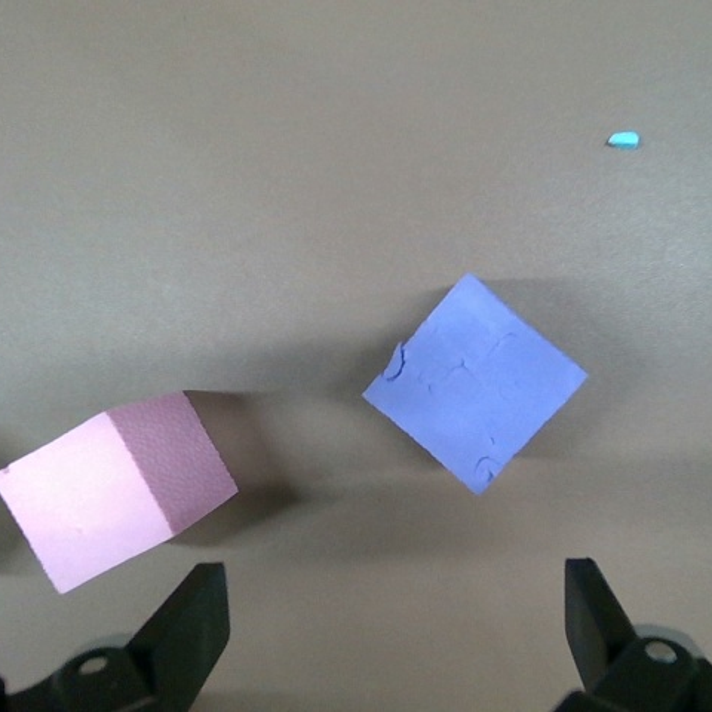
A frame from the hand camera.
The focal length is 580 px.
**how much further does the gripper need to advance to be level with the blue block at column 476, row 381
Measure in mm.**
Approx. 55 mm.

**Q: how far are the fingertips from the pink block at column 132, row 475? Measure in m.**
Something like 0.134 m.

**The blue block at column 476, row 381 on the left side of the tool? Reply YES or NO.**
NO

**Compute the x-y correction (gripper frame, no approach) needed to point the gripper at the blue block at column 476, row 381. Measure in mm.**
Move the gripper 27 mm right and 45 mm up.

